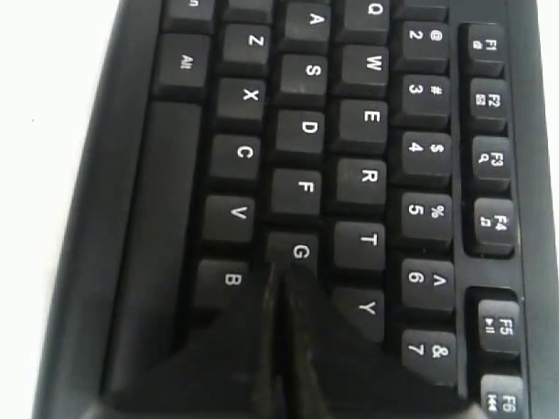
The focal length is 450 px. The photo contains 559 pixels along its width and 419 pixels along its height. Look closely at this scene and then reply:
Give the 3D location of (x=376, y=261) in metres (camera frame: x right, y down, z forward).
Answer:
(0.027, 0.014, 0.128)

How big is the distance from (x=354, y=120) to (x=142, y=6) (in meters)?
0.08

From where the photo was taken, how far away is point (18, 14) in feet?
0.54

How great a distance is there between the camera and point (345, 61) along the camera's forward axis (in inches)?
5.53

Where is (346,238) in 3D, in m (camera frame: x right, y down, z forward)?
(0.019, 0.008, 0.129)

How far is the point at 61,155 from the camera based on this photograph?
0.15 m

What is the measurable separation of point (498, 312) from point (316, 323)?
0.07 m

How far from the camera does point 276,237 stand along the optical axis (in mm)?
130

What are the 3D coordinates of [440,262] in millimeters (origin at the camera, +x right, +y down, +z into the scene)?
(45, 15, 127)

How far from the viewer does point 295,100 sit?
0.457ft

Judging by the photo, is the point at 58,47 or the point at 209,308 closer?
the point at 209,308

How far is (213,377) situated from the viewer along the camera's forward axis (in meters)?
0.06

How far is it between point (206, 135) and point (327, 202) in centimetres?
4.3

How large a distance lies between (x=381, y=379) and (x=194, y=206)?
0.273ft

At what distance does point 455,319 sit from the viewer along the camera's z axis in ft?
0.42

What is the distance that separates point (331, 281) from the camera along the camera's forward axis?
128 mm

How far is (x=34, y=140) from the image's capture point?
0.15 m

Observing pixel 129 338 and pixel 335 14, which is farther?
pixel 335 14

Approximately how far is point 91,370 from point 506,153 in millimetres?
133

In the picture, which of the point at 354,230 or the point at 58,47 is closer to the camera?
the point at 354,230
